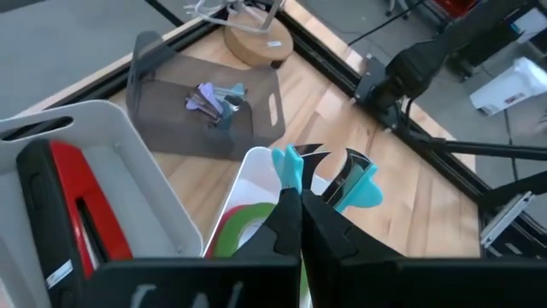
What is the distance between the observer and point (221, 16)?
1.748 ft

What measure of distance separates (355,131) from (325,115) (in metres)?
0.08

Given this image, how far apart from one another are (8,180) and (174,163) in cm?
16.2

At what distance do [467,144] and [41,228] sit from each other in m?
0.72

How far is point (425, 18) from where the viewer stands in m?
3.85

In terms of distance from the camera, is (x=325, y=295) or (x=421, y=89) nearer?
(x=325, y=295)

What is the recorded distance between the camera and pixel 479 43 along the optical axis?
3.33 metres

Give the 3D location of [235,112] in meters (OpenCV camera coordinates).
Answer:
(-0.066, -0.072, 0.452)

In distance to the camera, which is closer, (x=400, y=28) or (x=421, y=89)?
(x=421, y=89)

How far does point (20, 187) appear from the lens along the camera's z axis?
0.27 meters

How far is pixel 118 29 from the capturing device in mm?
1446

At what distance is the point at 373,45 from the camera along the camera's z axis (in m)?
2.77

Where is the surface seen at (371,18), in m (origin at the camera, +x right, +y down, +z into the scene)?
(1.072, -1.550, 3.082)

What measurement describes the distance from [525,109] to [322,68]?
15.680ft

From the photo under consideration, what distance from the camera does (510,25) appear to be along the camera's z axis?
10.139ft

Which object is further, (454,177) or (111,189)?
(454,177)

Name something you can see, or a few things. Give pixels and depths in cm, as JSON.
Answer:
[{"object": "teal staple remover", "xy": [360, 190], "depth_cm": 12.8}]

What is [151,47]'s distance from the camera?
361 millimetres
